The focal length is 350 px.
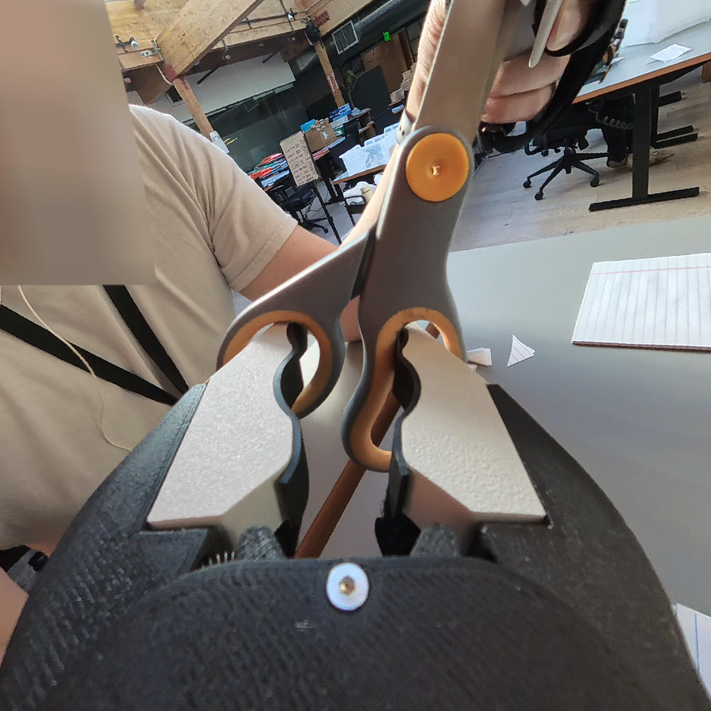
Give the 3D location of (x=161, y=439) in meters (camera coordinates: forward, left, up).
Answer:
(0.079, 0.043, -0.018)

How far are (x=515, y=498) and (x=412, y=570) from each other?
26 mm

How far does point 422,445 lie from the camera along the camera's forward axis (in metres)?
0.077

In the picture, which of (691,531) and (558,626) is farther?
(691,531)

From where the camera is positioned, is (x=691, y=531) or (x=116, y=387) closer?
(x=691, y=531)

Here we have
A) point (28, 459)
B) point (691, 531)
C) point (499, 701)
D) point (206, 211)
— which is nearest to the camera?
point (499, 701)

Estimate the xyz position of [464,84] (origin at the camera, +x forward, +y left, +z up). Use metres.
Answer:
(0.096, -0.031, 0.076)

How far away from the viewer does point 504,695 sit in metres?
0.043

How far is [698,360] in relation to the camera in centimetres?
24.8

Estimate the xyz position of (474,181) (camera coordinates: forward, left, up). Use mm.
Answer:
(3975, -1371, 2015)

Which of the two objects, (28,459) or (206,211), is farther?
(206,211)

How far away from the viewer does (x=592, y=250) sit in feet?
1.281

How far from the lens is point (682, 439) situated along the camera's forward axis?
0.215 m

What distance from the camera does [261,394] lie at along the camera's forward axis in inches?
3.56

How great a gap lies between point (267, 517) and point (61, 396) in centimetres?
33.2

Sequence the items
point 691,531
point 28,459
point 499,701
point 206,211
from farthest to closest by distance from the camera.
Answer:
point 206,211
point 28,459
point 691,531
point 499,701

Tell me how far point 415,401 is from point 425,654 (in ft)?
0.173

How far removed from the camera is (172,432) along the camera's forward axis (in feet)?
0.262

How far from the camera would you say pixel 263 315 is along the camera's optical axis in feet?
0.378

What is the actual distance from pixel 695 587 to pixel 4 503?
46.2 centimetres

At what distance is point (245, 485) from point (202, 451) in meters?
0.014

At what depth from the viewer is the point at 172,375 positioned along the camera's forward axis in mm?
375

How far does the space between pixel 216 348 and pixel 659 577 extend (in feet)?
1.345
